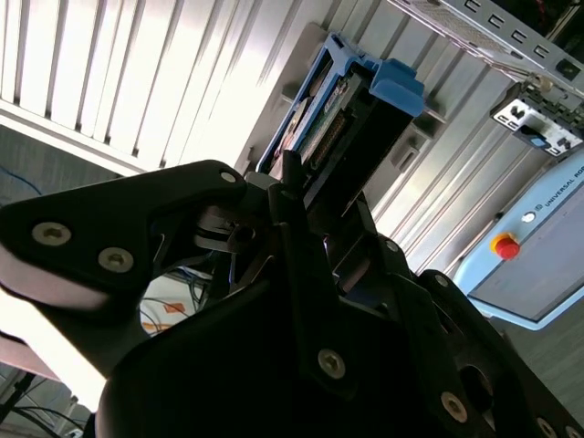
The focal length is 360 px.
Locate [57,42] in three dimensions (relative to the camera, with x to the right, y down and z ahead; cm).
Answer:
(-28.1, -21.0, 42.9)

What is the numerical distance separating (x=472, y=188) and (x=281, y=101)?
29.8cm

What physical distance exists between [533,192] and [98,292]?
0.539m

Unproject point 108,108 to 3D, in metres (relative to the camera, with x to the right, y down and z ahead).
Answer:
(-0.240, -0.143, 0.471)

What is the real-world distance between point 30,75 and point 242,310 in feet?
1.734

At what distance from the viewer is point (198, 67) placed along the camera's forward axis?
44.2 centimetres

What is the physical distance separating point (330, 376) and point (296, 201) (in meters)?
0.061

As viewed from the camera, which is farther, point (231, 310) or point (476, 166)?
point (476, 166)

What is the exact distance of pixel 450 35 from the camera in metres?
0.367

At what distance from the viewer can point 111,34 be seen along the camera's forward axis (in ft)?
1.390

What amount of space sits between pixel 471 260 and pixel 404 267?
0.472 metres

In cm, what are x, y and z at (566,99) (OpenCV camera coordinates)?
(25.2, -10.8, 32.8)

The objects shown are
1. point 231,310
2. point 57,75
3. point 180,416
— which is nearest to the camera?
point 180,416

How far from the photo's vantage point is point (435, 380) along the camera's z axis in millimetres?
74

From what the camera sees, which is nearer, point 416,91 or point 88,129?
point 416,91

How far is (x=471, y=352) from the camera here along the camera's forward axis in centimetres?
10.2

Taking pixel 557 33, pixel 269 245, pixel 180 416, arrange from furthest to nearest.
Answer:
pixel 557 33
pixel 269 245
pixel 180 416

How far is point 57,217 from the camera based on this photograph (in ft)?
0.240

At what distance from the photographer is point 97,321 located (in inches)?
2.73

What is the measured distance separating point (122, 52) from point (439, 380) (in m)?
0.489

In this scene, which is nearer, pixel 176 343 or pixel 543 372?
pixel 176 343

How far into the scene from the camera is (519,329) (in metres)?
1.847

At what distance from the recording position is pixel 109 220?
0.256 ft
